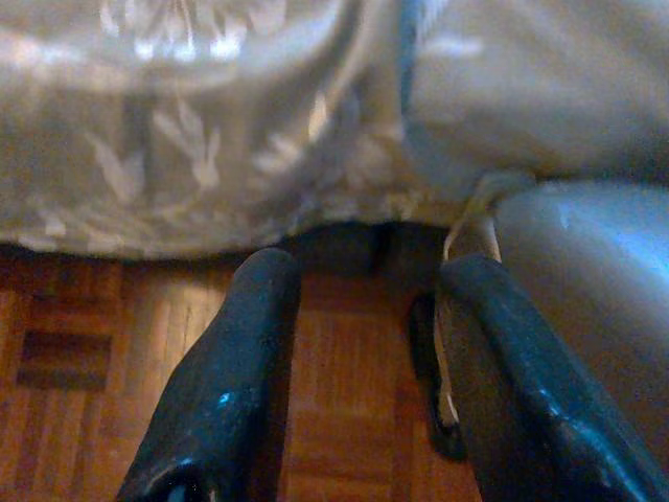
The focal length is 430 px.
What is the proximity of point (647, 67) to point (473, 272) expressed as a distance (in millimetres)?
103

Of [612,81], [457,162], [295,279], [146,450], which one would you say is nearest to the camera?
[146,450]

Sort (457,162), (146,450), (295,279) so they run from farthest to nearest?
(457,162)
(295,279)
(146,450)

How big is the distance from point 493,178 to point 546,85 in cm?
5.9

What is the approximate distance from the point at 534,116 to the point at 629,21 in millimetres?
37

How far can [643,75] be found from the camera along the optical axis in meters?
0.13

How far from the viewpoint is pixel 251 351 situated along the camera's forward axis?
0.06 meters

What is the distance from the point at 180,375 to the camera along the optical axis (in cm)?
6.1

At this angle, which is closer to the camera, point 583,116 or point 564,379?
point 564,379

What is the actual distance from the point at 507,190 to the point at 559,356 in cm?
14.9

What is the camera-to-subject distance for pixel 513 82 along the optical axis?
141 mm

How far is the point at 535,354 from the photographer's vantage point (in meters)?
0.06

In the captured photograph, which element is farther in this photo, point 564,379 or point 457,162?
point 457,162

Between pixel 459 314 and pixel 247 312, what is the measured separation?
0.04 meters

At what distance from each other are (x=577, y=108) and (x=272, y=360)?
14.3 centimetres

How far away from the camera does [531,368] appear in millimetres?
61

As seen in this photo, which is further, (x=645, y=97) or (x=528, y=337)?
(x=645, y=97)

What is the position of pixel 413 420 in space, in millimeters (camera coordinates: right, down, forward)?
(110, 239, 590)

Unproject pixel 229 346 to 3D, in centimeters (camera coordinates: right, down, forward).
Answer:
(-1.6, 1.4, 6.3)

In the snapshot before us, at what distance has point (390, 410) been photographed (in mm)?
594

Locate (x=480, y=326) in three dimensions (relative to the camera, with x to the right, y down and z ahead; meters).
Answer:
(0.025, 0.013, 0.072)

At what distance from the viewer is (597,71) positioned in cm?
13.4

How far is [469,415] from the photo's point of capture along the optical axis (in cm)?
8.0
